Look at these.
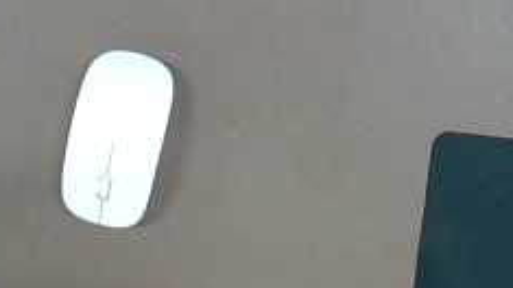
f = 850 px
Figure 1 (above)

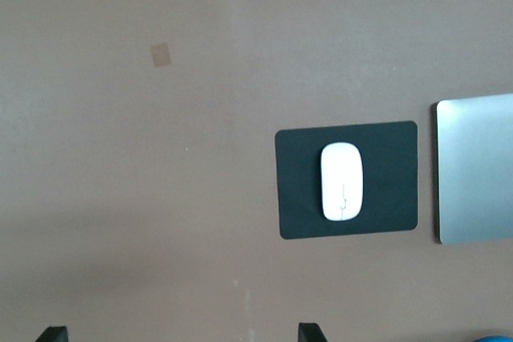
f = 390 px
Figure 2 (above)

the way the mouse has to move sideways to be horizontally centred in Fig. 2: left.
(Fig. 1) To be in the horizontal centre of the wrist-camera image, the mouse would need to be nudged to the right.
